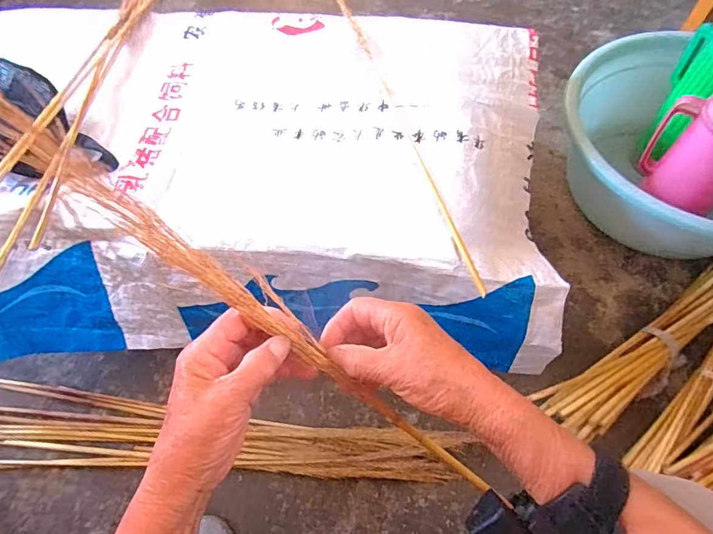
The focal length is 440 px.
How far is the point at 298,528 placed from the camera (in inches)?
25.80

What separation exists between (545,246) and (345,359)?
2.132 feet

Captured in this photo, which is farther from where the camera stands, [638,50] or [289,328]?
[638,50]

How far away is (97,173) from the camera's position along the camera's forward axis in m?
0.593

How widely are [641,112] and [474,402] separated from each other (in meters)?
0.853

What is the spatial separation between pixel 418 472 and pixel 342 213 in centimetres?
39.4

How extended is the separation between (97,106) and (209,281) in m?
0.550

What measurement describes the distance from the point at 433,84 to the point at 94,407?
2.515 feet

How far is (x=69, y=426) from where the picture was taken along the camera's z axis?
0.759m

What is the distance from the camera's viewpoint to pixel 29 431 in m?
0.760

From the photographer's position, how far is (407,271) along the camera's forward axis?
54.4 cm

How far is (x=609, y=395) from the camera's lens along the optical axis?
0.669m

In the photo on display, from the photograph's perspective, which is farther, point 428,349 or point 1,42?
point 1,42

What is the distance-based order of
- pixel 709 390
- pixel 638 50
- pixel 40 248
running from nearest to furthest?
pixel 40 248
pixel 709 390
pixel 638 50

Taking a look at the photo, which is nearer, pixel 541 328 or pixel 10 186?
pixel 541 328

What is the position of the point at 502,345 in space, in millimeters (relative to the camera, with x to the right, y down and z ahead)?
(195, 104, 585)

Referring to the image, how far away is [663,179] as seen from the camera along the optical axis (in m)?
0.727

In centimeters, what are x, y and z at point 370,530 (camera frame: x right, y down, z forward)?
(2.0, 38.1, 64.8)

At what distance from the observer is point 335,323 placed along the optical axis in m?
0.327

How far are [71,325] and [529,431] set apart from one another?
66.6 centimetres

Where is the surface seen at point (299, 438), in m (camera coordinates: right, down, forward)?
(-0.086, 0.263, 0.689)

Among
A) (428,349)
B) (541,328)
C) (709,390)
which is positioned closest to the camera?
(428,349)

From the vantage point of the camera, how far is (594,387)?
684mm
